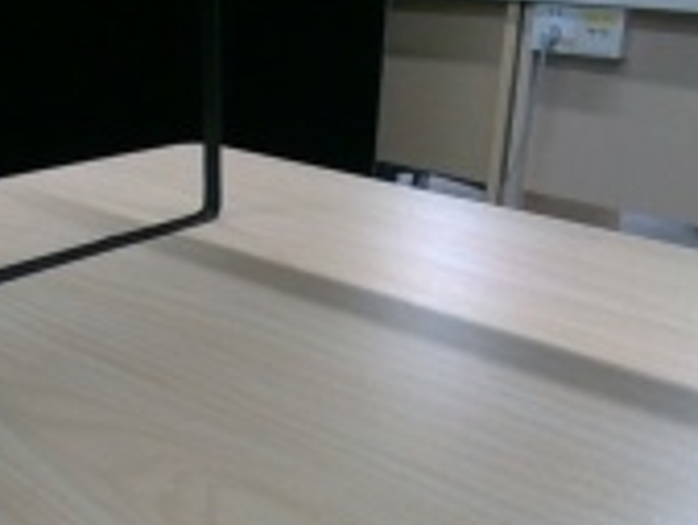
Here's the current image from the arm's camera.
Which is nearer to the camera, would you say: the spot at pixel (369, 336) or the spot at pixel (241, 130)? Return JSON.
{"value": "spot at pixel (369, 336)"}
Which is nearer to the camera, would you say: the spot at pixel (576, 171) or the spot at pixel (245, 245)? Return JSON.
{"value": "spot at pixel (245, 245)"}
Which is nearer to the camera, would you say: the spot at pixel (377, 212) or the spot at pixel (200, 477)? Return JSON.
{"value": "spot at pixel (200, 477)"}
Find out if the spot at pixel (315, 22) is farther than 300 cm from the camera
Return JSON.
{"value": false}
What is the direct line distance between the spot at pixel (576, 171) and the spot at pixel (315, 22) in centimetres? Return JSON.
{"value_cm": 64.3}
